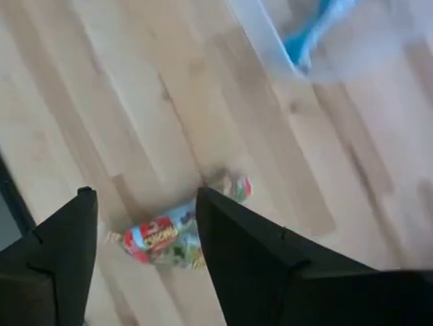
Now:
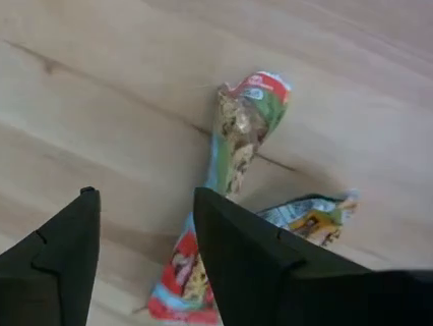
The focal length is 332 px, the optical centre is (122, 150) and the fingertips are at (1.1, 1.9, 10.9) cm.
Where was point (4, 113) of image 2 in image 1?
[125, 95]
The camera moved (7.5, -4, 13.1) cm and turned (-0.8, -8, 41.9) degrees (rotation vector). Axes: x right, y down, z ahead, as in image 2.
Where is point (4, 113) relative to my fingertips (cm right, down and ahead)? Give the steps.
Match in image 1: (125, 95)
Lens distortion: small
Without the rotation = (125, 95) rotated by (0.8, 8, -41.9) degrees = (128, 86)
Shift in x = 128 - 4 = 124 px
Pixels from centre = 128 - 122 = 6 px
Depth = (focal length × move right - pixels from centre × move ahead) / shift = (332 × 7.5 - 6 × 13.1) / 124 = (2490 - 78.6) / 124 = 2411.4 / 124 = 19.4 cm
Right of the camera = (x - centre x) × depth / focal length = (4 - 122) × 19.4 / 332 = -6.9 cm
Down from the camera = (y - centre y) × depth / focal length = (113 - 150) × 19.4 / 332 = -2.2 cm
From the fingertips = (right, down, depth) - fingertips = (-6.9, -2.2, 19.4) - (1.1, 1.9, 10.9) = (-8.0, -4.1, 8.5) cm
If I closed now, would that point be between the fingertips? no
